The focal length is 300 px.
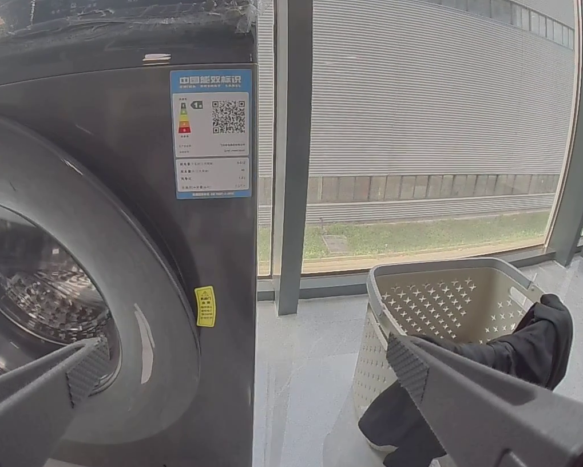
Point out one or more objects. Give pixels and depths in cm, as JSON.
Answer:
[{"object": "basket", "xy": [448, 295], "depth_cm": 70.0}]

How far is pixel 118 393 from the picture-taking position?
0.31 meters

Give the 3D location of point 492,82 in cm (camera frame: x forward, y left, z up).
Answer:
(95.2, -79.4, 53.8)

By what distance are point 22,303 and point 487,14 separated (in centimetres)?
155.1

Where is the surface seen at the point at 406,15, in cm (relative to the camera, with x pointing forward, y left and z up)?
(78.5, -39.8, 67.6)

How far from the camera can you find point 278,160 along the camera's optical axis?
2.715ft

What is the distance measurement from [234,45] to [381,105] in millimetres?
828

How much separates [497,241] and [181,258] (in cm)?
150.0

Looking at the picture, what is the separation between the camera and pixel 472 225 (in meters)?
1.22

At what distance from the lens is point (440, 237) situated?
3.947 feet

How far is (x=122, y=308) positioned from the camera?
10.04 inches

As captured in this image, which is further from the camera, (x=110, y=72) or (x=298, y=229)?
(x=298, y=229)

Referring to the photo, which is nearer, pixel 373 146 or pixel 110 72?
pixel 110 72

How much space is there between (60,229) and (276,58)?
739 mm

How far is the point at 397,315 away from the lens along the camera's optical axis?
2.310ft

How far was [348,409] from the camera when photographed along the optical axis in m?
0.69

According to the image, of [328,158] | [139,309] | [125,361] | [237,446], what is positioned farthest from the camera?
[328,158]

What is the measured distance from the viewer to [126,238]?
0.685ft
